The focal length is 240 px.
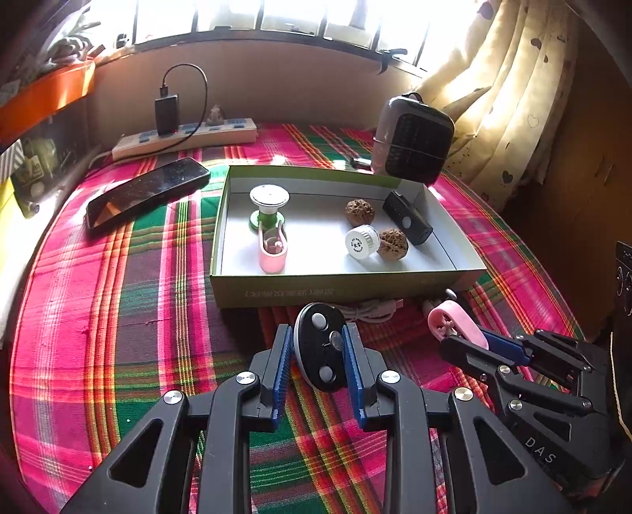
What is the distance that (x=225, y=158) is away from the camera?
1.012ft

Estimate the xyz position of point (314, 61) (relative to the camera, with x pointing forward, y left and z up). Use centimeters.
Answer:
(39.2, 0.3, 45.7)

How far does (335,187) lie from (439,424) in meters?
0.253

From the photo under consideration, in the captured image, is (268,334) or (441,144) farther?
(441,144)

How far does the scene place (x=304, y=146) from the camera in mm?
381

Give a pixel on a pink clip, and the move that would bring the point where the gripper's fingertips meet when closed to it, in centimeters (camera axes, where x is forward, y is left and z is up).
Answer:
(273, 247), offset (5.8, 3.3, 5.1)

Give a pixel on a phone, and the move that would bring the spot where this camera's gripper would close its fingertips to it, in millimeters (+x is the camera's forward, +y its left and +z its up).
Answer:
[145,191], offset (86, 192, 122)

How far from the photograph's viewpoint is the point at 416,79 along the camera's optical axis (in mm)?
466

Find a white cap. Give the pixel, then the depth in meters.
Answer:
(362, 241), 0.201 meters

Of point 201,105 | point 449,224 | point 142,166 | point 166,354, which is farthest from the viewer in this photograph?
point 201,105

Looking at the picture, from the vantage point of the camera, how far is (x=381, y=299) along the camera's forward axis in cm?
18.2

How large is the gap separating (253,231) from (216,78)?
421 mm

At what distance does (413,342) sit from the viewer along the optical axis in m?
0.172

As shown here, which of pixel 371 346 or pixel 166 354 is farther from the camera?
pixel 371 346

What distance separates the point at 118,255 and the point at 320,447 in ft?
0.736

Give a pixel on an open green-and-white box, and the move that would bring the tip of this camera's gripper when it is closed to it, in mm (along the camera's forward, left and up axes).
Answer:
(339, 286), offset (32, -16, 23)

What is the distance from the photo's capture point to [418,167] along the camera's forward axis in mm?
312

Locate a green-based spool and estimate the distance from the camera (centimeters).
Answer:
[269, 201], 19.6 centimeters

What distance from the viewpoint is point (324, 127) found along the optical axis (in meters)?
0.491

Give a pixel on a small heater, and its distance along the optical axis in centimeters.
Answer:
(412, 143), 28.5 centimeters

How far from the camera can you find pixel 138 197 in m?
0.208

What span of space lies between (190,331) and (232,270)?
0.058 metres

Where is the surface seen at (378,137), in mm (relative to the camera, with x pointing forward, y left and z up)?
(297, -87, 184)
